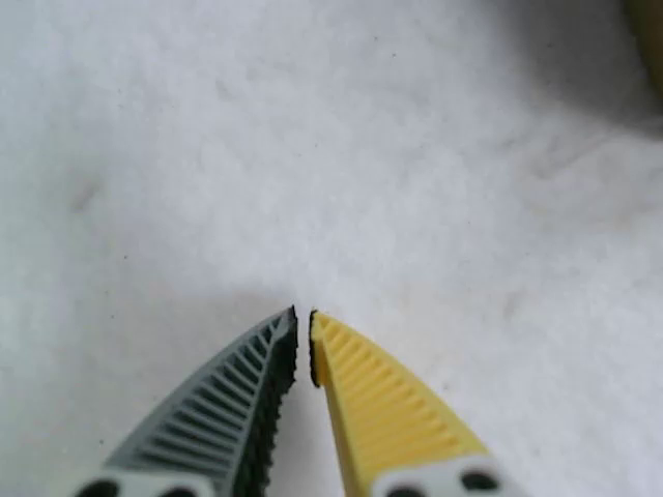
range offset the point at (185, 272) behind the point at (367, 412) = 2.5 in.
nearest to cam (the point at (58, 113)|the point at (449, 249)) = The point at (449, 249).
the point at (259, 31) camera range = 6.6 in.
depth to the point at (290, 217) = 6.0 in.
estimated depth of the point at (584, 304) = 5.3 in.
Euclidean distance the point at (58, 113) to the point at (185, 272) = 3.2 in.
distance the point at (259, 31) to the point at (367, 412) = 5.4 in.
